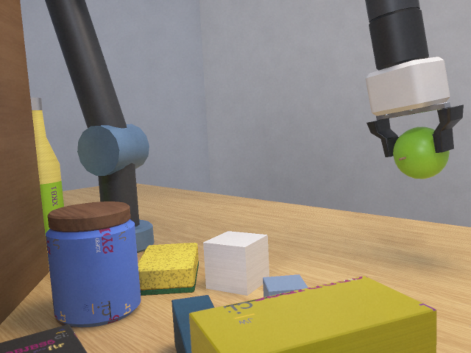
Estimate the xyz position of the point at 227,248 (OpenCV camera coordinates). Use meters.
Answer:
(-0.008, 0.078, 0.490)

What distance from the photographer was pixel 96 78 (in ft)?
2.15

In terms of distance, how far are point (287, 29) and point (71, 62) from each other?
2588 mm

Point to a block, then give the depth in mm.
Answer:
(236, 262), 487 mm

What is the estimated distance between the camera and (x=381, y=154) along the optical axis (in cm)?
255.0

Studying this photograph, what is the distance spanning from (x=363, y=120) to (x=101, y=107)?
2189 millimetres

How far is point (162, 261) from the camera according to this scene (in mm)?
523

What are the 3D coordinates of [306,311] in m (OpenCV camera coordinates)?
(0.041, 0.079, 0.265)

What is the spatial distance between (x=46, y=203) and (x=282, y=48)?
2706mm

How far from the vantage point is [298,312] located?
0.26m

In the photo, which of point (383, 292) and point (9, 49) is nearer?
point (383, 292)

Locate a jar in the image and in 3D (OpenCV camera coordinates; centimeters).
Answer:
(93, 263), at (-13.1, 8.0, 41.7)

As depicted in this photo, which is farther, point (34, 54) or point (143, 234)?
point (34, 54)

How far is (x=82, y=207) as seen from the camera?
0.46 metres

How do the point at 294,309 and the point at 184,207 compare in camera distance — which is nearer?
the point at 294,309

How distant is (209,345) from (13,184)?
0.36 m

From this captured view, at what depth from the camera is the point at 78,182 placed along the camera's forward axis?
336.8cm

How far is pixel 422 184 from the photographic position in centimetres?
236.9

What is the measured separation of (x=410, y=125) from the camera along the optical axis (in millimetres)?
2384
